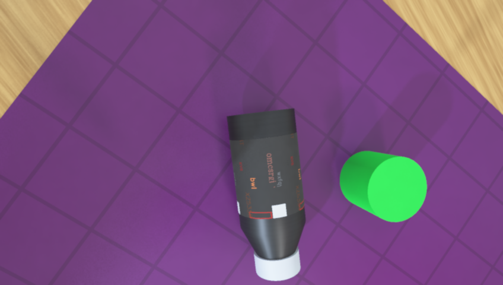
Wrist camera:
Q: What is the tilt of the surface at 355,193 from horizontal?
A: 90°
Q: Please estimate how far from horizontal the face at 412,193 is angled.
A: 0°
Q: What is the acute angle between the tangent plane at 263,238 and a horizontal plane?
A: 38°
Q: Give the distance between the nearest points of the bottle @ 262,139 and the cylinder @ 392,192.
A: 4 cm
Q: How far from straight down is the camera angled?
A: 11°
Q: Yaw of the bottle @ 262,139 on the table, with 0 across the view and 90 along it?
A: 83°
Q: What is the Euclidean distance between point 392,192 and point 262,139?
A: 10 cm
